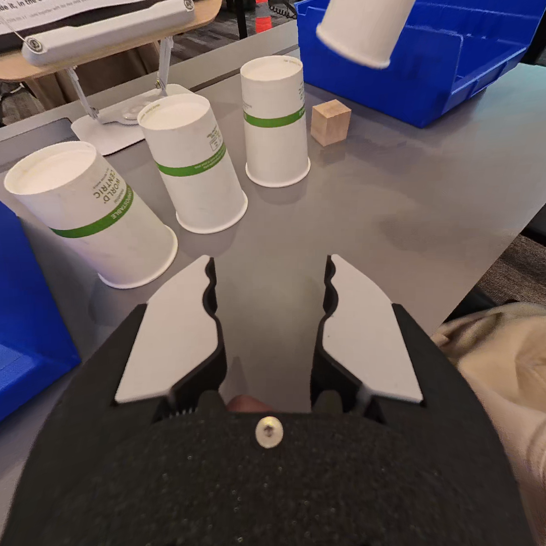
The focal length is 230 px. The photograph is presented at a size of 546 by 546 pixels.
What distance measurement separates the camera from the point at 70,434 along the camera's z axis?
0.052 m

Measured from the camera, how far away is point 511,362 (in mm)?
226

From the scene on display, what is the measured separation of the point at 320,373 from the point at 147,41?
45.2cm

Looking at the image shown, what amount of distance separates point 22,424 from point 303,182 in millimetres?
354

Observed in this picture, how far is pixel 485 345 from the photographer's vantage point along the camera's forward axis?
237 millimetres

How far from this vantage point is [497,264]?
1.015 m

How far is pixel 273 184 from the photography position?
0.296m

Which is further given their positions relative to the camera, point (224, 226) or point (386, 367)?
point (224, 226)

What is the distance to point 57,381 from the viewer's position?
192mm

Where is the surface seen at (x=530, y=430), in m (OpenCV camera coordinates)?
(0.185, 0.113, 0.164)

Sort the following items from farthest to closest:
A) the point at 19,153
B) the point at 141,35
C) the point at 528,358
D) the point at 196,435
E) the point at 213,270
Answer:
1. the point at 19,153
2. the point at 141,35
3. the point at 528,358
4. the point at 213,270
5. the point at 196,435

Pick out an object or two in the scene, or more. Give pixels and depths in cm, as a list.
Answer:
- bare wooden cube (331,121): 30.9 cm
- cream sleeve (502,384): 21.8 cm
- clipboard stand (118,35): 27.7 cm
- blue bin (443,59): 26.9 cm

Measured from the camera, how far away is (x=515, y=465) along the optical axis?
16.7cm

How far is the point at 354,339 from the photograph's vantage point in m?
0.075

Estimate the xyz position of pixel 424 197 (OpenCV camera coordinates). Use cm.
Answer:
(17.8, -8.9, 26.8)

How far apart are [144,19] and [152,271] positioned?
1.026 feet

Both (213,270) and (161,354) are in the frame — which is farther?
(213,270)

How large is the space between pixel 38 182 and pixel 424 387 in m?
0.239
